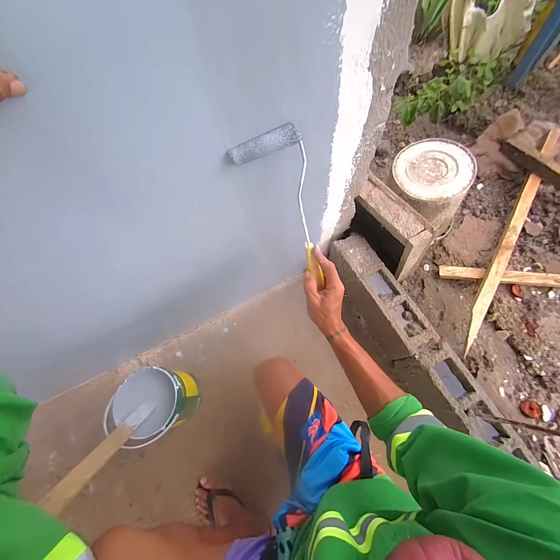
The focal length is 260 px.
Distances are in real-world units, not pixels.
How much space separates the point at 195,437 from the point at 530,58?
213.4 cm

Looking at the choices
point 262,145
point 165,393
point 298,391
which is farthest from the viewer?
point 165,393

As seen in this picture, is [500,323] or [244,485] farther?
[500,323]

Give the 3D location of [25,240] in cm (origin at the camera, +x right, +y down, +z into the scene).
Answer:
(-62.3, -9.6, 62.5)

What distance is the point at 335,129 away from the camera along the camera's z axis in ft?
1.497

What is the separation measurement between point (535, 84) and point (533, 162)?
0.621 meters

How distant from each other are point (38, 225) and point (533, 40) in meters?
2.073

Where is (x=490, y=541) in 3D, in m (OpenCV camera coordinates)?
(0.159, 0.198, 0.194)

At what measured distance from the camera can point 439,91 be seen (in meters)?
1.214

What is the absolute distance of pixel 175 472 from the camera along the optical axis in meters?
0.762

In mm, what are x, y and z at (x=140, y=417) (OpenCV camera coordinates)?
(-361, 355, 659)

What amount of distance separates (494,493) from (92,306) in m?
0.975

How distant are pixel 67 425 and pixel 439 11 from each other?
3112 mm

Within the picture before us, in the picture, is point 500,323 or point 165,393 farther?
point 500,323

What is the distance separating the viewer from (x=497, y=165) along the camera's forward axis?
1.167m

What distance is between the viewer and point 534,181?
102.5 cm

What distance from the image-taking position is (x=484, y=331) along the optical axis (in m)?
0.902

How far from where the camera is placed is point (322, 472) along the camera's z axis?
50.4 centimetres

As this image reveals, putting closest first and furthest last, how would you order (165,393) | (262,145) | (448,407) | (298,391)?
1. (262,145)
2. (298,391)
3. (448,407)
4. (165,393)

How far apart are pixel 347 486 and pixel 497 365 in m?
0.710

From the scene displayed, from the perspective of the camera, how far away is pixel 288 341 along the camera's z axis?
2.962 ft

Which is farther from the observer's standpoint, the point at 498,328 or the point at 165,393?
the point at 498,328

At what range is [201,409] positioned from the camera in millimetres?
842
